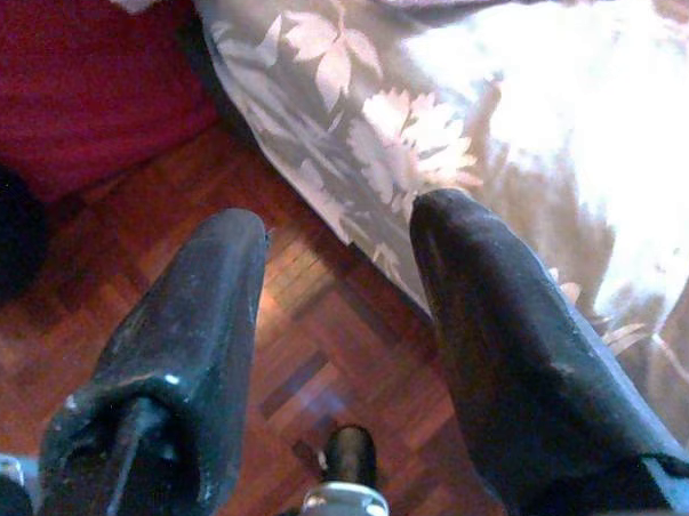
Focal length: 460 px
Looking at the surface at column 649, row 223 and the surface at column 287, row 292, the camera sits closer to the surface at column 649, row 223.
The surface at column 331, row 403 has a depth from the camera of 675 millimeters.
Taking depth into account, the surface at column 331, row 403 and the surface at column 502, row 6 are 547 millimeters apart.
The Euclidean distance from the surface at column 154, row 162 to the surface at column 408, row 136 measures 600 millimeters.
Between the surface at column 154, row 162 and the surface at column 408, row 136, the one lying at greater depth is the surface at column 154, row 162.
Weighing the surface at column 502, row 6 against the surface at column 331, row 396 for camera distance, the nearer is the surface at column 502, row 6.
